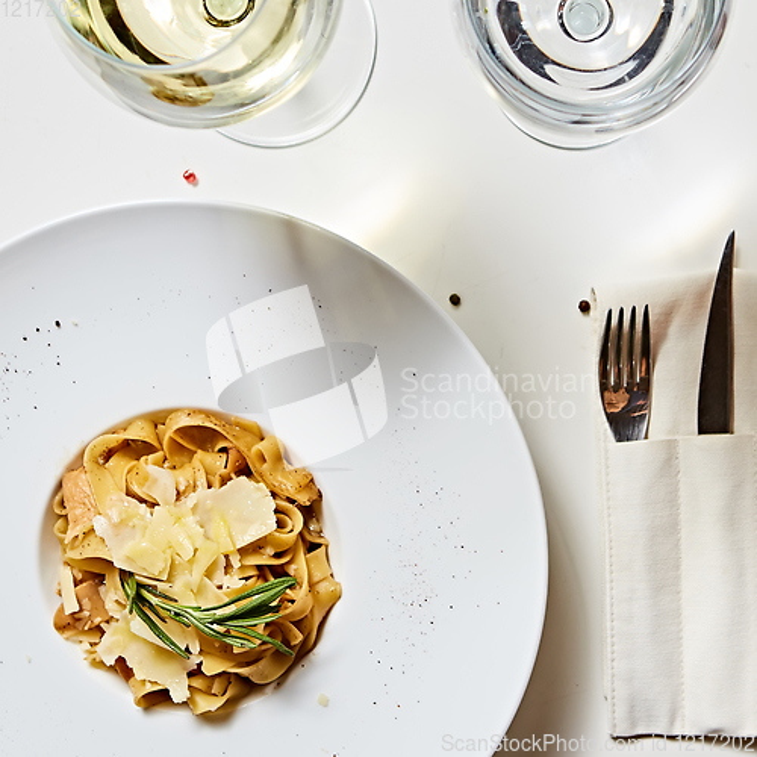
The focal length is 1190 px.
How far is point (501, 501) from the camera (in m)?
0.496
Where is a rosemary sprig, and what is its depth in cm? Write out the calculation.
Location: (211, 618)
Edge pixels: (126, 607), (279, 616)
Size in the image = √((279 - 126)² + (616 - 607)²) = 153 px
Physical size ≈ 6.4 cm
Depth = focal length · physical size / size in the image = 1190 · 6.4 / 153 = 49.8 cm
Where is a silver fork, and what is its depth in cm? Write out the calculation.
Location: (626, 376)
Edge pixels: (621, 308), (627, 441)
Size in the image = √((627 - 621)² + (441 - 308)²) = 133 px
Physical size ≈ 5.8 cm
Depth = focal length · physical size / size in the image = 1190 · 5.8 / 133 = 51.9 cm
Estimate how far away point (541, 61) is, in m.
0.513
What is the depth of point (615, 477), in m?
0.516
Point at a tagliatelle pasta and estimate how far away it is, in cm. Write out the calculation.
Location: (190, 556)
Edge pixels: (150, 420), (232, 698)
Size in the image = √((232 - 150)² + (698 - 420)²) = 290 px
Physical size ≈ 12.5 cm
Depth = focal length · physical size / size in the image = 1190 · 12.5 / 290 = 51.3 cm
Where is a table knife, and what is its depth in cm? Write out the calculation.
Location: (718, 353)
Edge pixels: (712, 432), (732, 232)
Size in the image = √((732 - 712)² + (432 - 232)²) = 201 px
Physical size ≈ 8.7 cm
Depth = focal length · physical size / size in the image = 1190 · 8.7 / 201 = 51.5 cm
